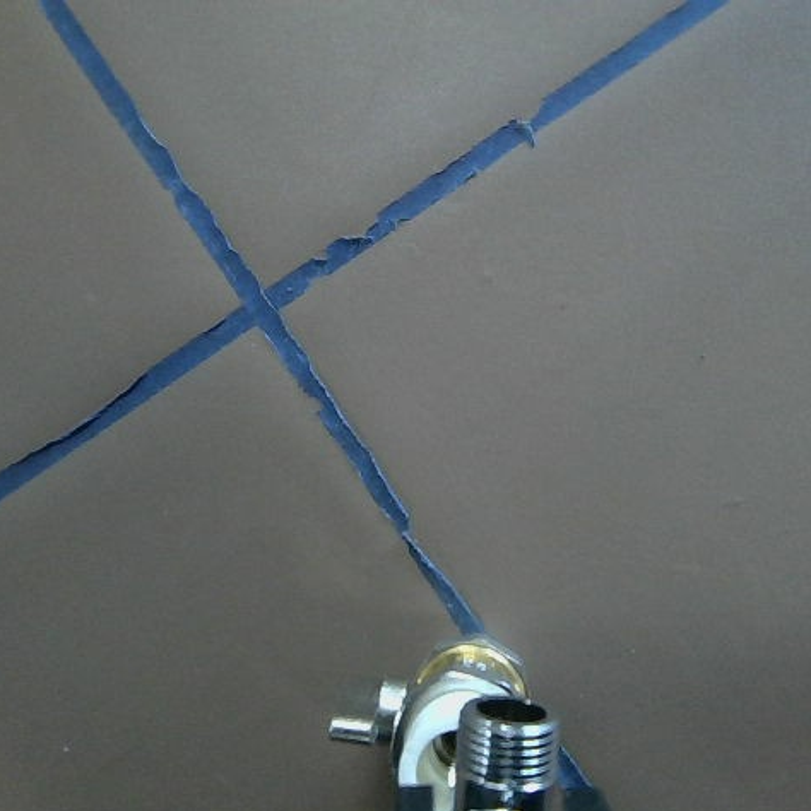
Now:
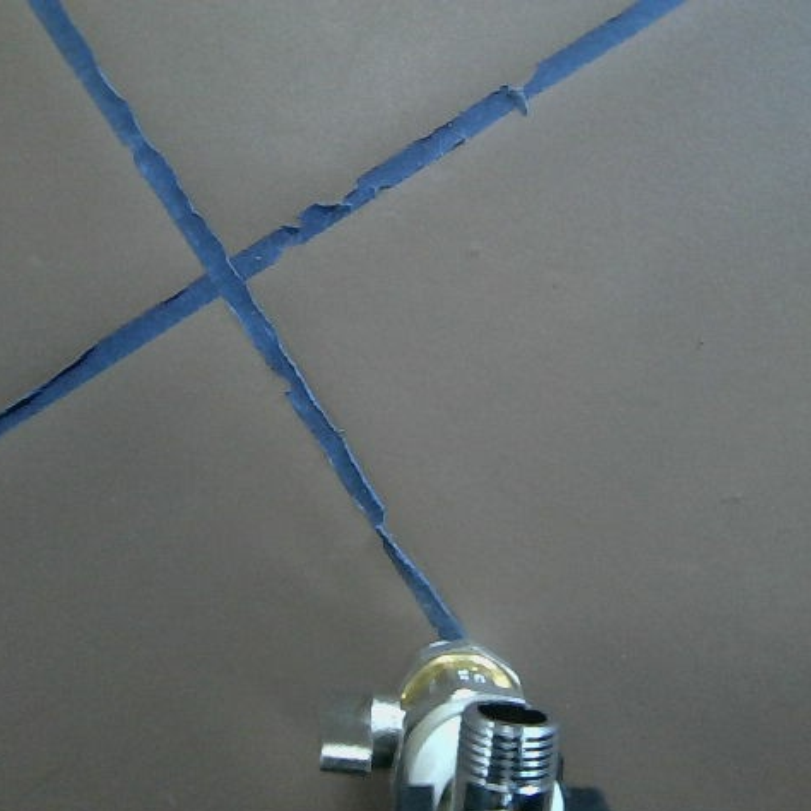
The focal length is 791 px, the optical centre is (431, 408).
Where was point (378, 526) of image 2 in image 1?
[404, 533]
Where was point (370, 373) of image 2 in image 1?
[393, 393]
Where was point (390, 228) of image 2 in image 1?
[409, 258]
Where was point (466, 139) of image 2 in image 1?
[477, 172]
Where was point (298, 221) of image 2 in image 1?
[325, 254]
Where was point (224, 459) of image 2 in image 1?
[264, 474]
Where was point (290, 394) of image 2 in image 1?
[321, 413]
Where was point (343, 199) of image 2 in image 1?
[365, 232]
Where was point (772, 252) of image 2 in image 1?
[769, 269]
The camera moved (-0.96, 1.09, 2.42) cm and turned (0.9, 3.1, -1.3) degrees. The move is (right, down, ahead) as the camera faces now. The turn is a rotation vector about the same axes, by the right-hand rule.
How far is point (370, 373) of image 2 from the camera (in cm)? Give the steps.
In image 1: (393, 393)
Lens distortion: small
Without the rotation = (393, 393) rotated by (-0.9, -3.1, 1.3) degrees = (350, 404)
Parallax in y = 404 - 373 = 31 px
Pixels from centre = 404 - 408 = -4 px
Depth = (focal length * move down - pixels from centre * move ahead) / parallax = (791 * 1.09 - (-4) * 2.42) / 31 = (862.19 - (-9.68)) / 31 = 871.87 / 31 = 28.1 cm
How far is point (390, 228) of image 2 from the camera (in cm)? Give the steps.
In image 1: (409, 258)
Lens distortion: small
Without the rotation = (409, 258) rotated by (-0.9, -3.1, 1.3) degrees = (369, 269)
Parallax in y = 269 - 228 = 41 px
Pixels from centre = 269 - 408 = -139 px
Depth = (focal length * move down - pixels from centre * move ahead) / parallax = (791 * 1.09 - (-139) * 2.42) / 41 = (862.19 - (-336.38)) / 41 = 1198.57 / 41 = 29.2 cm
